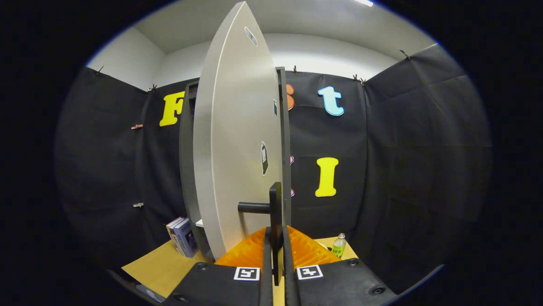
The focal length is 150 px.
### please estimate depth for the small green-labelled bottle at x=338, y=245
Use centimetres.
about 45.0 centimetres

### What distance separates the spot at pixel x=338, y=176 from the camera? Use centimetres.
about 87.0 centimetres

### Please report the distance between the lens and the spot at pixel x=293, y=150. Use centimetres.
about 87.5 centimetres

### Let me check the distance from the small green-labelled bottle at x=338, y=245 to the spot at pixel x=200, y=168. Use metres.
about 0.619 metres

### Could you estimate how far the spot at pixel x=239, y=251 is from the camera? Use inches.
about 3.4 inches

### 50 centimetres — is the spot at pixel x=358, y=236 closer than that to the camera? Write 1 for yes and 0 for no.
0

